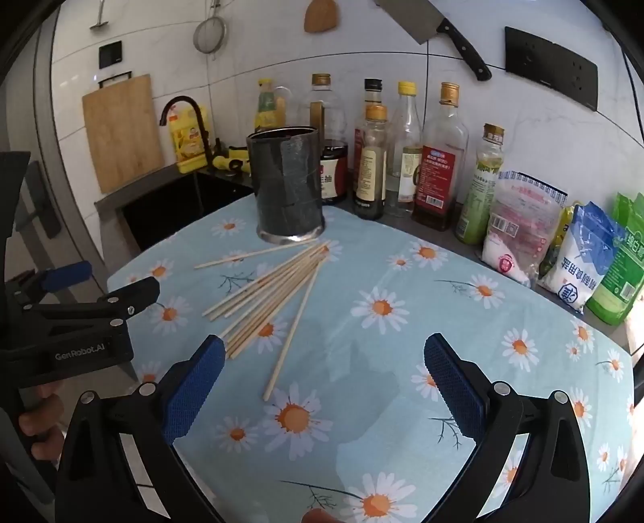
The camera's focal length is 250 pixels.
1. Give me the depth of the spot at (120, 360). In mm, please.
Approximately 79 mm.
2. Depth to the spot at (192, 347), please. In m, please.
That's 0.237 m.
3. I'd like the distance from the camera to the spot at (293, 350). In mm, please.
It's 238 mm away.
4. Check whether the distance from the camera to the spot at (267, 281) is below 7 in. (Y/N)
N.
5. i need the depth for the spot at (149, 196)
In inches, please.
Around 25.7 in.
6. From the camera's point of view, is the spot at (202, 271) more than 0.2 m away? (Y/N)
Y.
